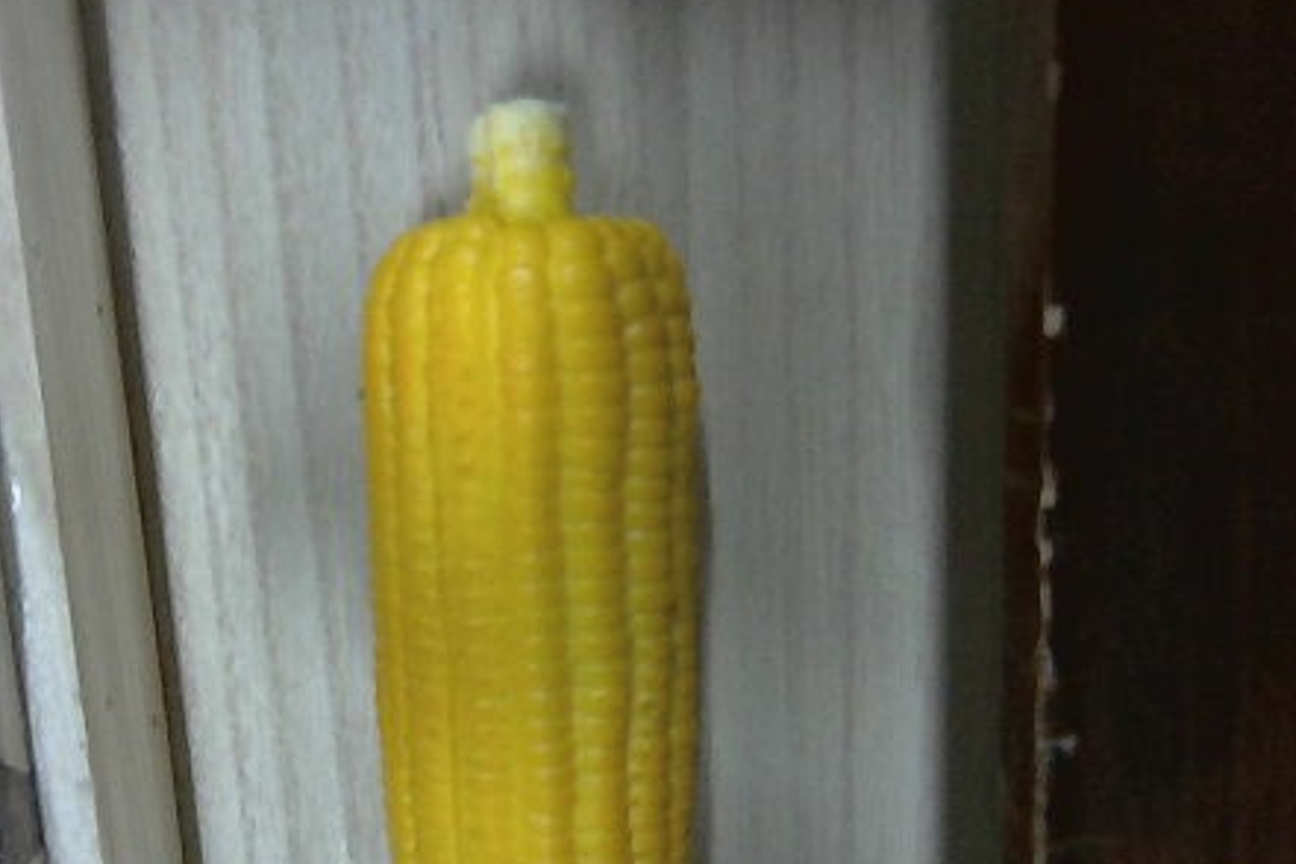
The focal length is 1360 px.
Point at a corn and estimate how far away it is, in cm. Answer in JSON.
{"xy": [533, 389], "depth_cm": 18.5}
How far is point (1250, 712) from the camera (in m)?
0.146
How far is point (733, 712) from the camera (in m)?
0.240
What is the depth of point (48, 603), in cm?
19.6
